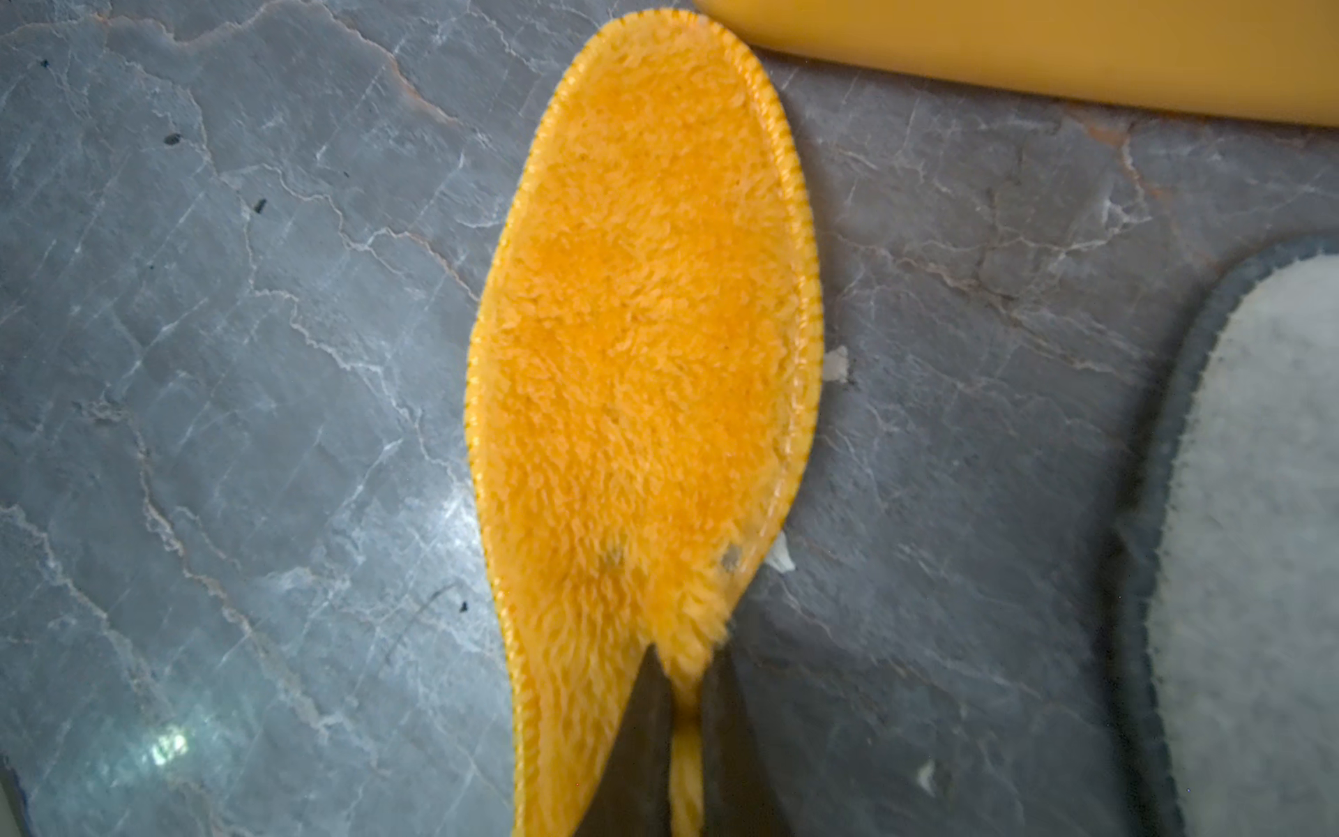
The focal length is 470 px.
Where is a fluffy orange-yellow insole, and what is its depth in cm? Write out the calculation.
Pixel: (648, 338)
Opposite edges: (466, 414), (811, 440)
Size in the image = √((811 − 466)² + (440 − 414)²) = 346 px
Real size ≈ 7.8 cm
Distance from the camera = focal length × real size ÷ size in the image = 470 × 7.8 ÷ 346 = 10.6 cm
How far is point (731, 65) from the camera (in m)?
0.12
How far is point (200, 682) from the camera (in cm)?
11.0
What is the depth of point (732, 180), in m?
0.11
